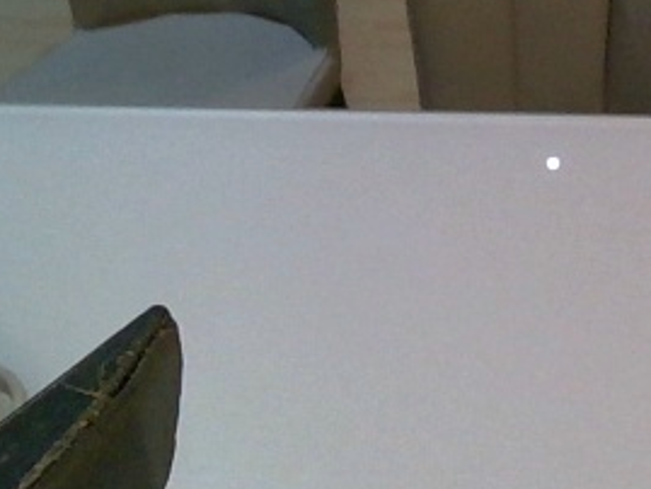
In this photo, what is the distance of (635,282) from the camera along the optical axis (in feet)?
2.03

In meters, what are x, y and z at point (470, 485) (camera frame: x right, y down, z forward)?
(0.077, 0.125, 0.514)

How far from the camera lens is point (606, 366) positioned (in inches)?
22.36

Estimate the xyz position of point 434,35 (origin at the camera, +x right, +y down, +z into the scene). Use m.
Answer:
(0.114, -0.221, 1.002)

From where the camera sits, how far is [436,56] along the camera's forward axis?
1012 millimetres

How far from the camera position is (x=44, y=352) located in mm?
631

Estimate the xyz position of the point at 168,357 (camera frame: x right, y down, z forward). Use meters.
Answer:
(-0.015, 0.011, 0.102)

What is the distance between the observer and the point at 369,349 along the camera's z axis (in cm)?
60.5

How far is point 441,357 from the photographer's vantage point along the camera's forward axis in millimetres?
591

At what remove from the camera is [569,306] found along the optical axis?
61.0 centimetres

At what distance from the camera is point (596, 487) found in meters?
0.50

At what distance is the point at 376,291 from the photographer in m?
0.65
